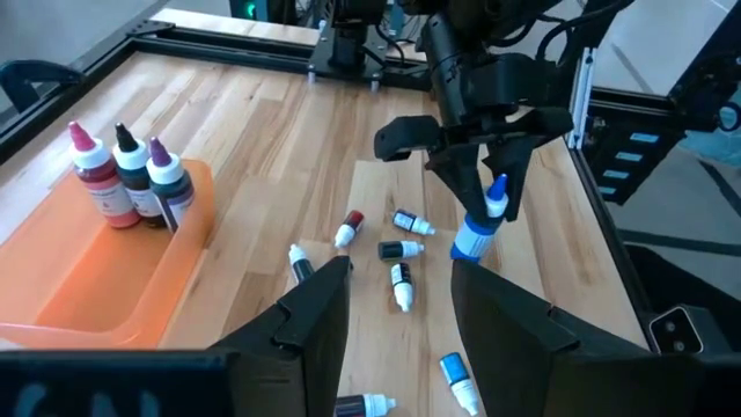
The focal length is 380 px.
### How far does the hand need to go straight ahead to be even with the orange tray at <94, 278>?
A) 100.1 centimetres
B) 21.1 centimetres
C) 35.5 centimetres
D) 59.6 centimetres
B

### I'm trying to aim at the orange tray at <94, 278> — tell me the sideways and up/down shift.
A) right by 27.5 centimetres / down by 12.4 centimetres
B) left by 27.5 centimetres / up by 12.4 centimetres
C) right by 27.5 centimetres / up by 12.4 centimetres
D) left by 27.5 centimetres / down by 12.4 centimetres
D

### How much do the fingers need to go left or right to get in line with the red-tipped bottle at <96, 173>?
A) left by 26.0 centimetres
B) right by 26.0 centimetres
A

### How far off are the gripper fingertips from the black-tipped bottle at <130, 151>?
A) 113.0 centimetres
B) 32.7 centimetres
C) 209.9 centimetres
D) 60.8 centimetres
B

